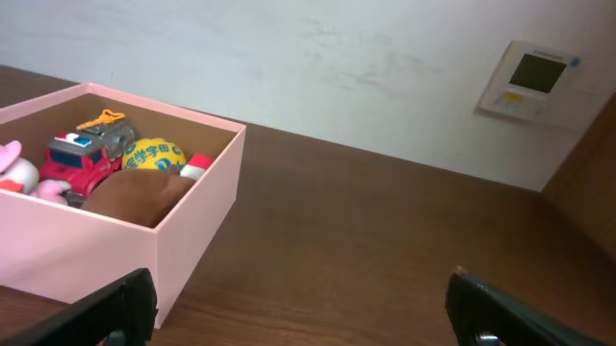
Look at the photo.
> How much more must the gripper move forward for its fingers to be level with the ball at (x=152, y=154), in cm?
Around 23.1 centimeters
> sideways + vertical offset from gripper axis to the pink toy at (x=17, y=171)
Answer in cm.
21.8 centimeters left / 2.6 centimeters down
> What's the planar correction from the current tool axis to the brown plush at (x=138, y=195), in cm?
13.7 centimeters left / 5.1 centimeters down
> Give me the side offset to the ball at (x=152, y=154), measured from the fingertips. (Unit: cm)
16.1 centimeters left
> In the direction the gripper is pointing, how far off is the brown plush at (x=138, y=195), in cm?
Around 14.9 centimeters
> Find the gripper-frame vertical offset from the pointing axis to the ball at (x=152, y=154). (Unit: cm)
4.7 centimeters down
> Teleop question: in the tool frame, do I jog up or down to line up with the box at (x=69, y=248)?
Down
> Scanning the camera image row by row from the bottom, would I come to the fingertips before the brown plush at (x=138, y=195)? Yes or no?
Yes
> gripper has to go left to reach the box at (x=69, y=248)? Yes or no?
Yes
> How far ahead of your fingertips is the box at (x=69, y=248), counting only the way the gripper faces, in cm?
Around 9.1 centimeters
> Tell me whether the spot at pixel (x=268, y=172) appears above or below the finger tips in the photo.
Above
